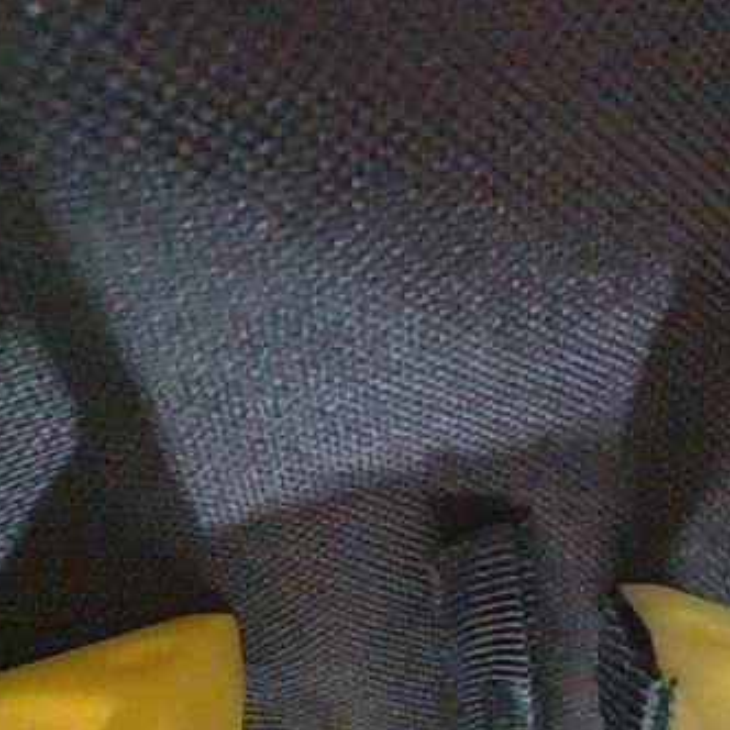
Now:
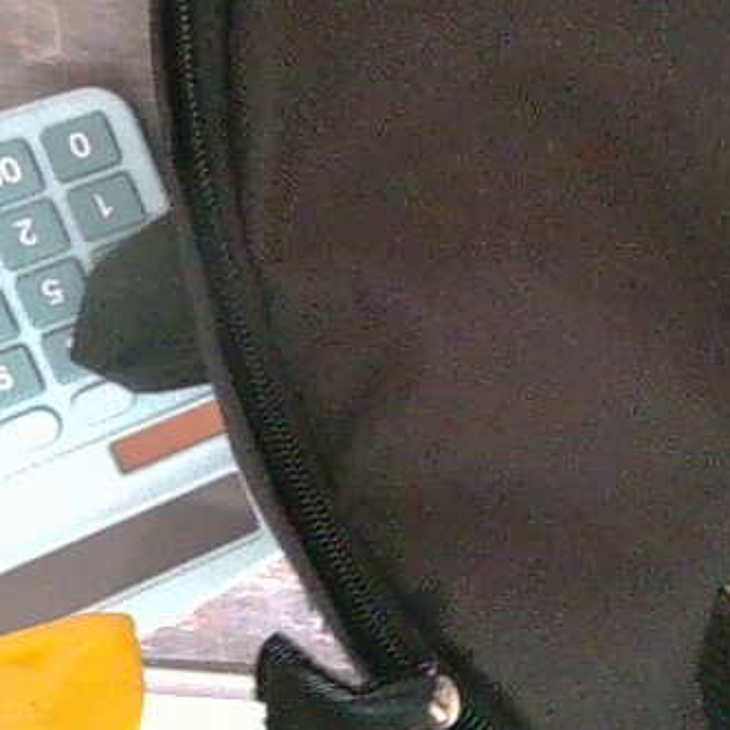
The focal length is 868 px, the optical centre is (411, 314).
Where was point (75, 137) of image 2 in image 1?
out of view
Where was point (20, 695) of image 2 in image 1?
on the gripper
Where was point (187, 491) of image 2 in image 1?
out of view
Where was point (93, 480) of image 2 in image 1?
out of view
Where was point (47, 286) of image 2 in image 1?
out of view
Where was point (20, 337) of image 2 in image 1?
out of view
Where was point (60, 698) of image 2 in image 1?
on the gripper
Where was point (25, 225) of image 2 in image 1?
out of view
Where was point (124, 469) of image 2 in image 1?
out of view
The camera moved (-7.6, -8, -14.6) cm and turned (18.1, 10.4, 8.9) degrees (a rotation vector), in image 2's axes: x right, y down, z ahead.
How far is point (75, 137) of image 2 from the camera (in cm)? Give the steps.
Match in image 1: out of view, so can't triangulate
Depth by eye ≈ 23.7 cm
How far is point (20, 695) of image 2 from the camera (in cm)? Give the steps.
Match in image 1: it moves with the camera, so can't triangulate
Depth by eye ≈ 7.2 cm
